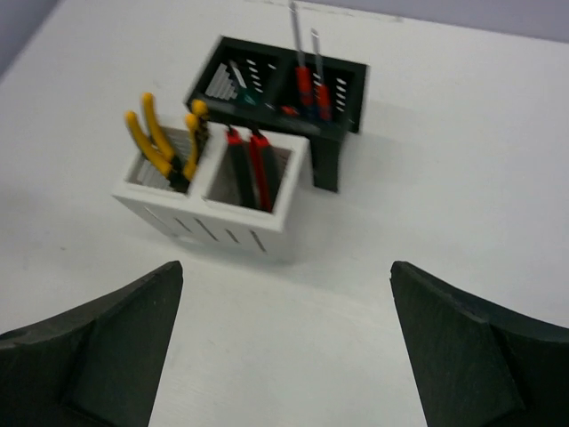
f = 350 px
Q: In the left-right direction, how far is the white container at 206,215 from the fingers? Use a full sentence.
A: In the left-right direction, the white container at 206,215 is displaced from the claw by 7.7 centimeters left.
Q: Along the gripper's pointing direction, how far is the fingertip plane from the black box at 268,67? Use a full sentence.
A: Depth-wise, along the approach, the black box at 268,67 lies in front of the fingers by 34.1 centimeters.
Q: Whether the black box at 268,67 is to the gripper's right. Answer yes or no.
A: No.
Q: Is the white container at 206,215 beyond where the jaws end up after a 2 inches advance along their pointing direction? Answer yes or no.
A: Yes.
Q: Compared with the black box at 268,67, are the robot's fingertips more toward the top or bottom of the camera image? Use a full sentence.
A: The robot's fingertips are nearer the bottom of the camera image than the black box at 268,67.
